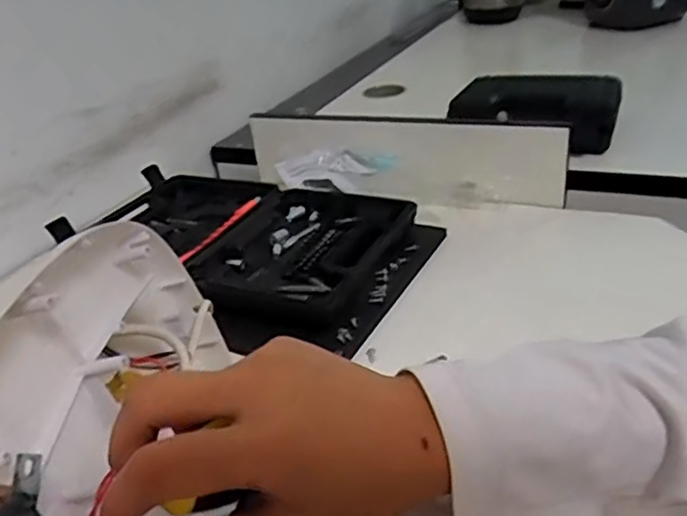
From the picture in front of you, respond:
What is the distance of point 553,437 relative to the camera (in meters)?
0.259

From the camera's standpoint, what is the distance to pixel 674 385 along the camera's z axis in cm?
27.1

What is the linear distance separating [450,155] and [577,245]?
0.583 feet

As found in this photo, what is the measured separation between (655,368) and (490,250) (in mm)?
478

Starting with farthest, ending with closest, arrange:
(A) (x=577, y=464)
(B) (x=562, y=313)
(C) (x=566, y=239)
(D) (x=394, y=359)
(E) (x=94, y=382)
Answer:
(D) (x=394, y=359) → (B) (x=562, y=313) → (C) (x=566, y=239) → (E) (x=94, y=382) → (A) (x=577, y=464)

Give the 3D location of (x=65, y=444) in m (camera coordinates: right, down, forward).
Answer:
(-0.132, 0.088, 0.294)

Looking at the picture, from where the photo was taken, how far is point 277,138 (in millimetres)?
792

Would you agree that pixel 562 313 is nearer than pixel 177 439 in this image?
No

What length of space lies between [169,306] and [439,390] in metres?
0.199

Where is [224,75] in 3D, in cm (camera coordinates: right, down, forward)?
(-18.7, -28.8, 97.4)

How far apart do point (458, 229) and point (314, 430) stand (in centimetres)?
55.0

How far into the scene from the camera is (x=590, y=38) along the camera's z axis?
1438 mm

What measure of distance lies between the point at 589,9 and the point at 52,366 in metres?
1.396

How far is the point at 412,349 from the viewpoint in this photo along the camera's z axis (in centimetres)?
87.4

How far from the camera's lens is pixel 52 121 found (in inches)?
28.98

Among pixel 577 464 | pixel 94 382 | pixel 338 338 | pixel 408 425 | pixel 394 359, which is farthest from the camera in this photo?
pixel 394 359

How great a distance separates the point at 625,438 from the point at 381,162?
481 mm

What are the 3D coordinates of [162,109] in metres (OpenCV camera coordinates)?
(-0.259, -0.212, 0.884)

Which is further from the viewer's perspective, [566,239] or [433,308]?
[433,308]

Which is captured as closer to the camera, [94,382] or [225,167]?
[94,382]

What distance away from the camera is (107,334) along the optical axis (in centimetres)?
32.7

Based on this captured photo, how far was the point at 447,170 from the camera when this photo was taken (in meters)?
0.723

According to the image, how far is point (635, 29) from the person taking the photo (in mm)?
1326
